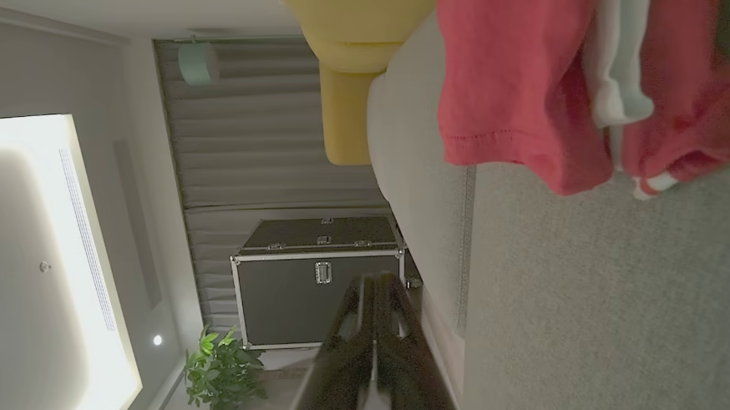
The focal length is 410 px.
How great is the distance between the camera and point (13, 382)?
2311mm

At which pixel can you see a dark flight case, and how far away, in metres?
(316, 279), 2.779 metres

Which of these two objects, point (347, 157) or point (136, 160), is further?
point (136, 160)

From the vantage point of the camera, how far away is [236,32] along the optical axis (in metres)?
3.340

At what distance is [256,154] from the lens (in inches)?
146.53

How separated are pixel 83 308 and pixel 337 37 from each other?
2876mm

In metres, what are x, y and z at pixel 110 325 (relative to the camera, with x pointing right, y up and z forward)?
(-2.012, -0.947, 3.164)

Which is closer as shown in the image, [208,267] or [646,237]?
[646,237]

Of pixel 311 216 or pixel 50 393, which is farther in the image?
pixel 311 216

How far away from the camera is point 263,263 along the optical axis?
2735 mm

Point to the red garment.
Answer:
(521, 47)

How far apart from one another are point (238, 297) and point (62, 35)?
2061 millimetres

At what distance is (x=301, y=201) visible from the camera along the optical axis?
3.817 metres

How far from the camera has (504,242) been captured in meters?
0.290

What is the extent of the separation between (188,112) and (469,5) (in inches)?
151.73

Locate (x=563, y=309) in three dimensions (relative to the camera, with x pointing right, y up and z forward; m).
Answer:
(0.104, -0.054, 0.208)

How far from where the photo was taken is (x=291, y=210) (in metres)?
3.834

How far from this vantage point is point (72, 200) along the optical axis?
114.93 inches

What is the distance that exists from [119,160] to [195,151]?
0.602m
